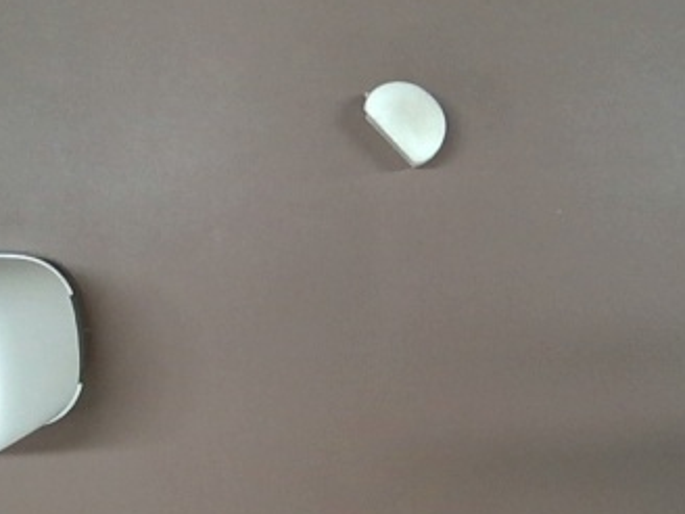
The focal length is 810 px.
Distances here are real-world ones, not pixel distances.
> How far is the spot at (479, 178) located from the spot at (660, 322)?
That's roughly 0.179 m.
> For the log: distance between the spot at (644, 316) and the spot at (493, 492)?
Estimated: 0.180 m.
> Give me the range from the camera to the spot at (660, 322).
0.634 m.
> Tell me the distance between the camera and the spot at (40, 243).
About 0.634 m.
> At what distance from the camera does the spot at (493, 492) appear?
Close to 0.638 m.
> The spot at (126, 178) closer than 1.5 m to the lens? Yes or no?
yes
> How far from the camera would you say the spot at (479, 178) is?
That's 0.632 m.
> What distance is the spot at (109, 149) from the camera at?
Somewhere near 0.632 m.
